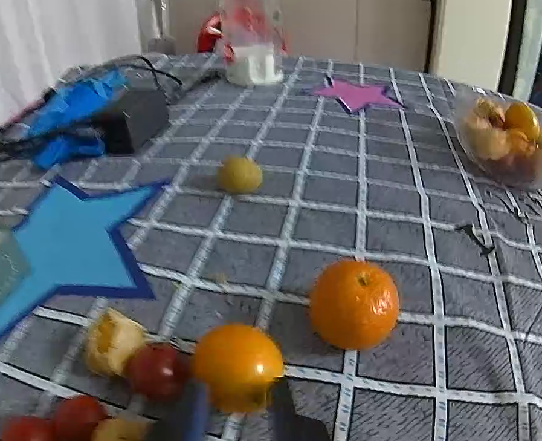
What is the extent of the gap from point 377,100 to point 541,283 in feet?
0.882

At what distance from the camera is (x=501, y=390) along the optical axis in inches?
5.26

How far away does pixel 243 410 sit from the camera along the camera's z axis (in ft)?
0.366

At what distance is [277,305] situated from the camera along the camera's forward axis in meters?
0.174

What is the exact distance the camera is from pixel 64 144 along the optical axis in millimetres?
291

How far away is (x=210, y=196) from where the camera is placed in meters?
0.244

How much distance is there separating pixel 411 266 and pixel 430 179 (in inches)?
3.97

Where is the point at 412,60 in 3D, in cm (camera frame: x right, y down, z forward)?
(57.7, -67.3, 135.0)

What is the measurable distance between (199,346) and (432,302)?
121mm

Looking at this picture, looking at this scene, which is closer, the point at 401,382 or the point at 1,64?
the point at 401,382

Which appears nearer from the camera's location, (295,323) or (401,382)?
(401,382)

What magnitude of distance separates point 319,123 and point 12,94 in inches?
31.45

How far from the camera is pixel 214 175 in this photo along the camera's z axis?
266 millimetres

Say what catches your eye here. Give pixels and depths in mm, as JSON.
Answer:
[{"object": "red tomato", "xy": [159, 371], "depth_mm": 128}, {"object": "plastic bottle", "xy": [251, 22], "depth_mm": 378}, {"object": "smooth orange fruit", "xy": [238, 366], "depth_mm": 108}, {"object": "lone yellow fruit", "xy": [240, 175], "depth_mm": 235}]

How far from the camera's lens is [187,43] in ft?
4.738

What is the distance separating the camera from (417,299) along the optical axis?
0.176 meters

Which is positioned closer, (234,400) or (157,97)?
(234,400)

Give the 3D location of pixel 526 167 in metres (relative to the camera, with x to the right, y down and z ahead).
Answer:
(0.211, -0.054, 0.254)
